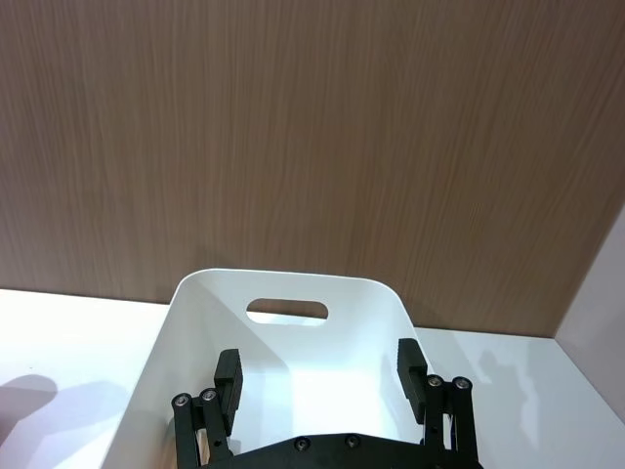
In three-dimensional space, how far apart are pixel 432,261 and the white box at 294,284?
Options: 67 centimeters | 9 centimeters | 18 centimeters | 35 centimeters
18 centimeters
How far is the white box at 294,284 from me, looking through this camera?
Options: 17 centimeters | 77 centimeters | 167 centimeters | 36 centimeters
36 centimeters
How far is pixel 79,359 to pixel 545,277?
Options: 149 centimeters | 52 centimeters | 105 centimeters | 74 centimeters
52 centimeters
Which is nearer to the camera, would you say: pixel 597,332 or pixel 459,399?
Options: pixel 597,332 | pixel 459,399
pixel 459,399
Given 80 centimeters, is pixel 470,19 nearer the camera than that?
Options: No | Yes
Yes
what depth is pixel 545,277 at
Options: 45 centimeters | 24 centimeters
45 centimeters
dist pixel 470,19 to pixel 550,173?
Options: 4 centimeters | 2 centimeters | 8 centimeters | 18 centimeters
18 centimeters
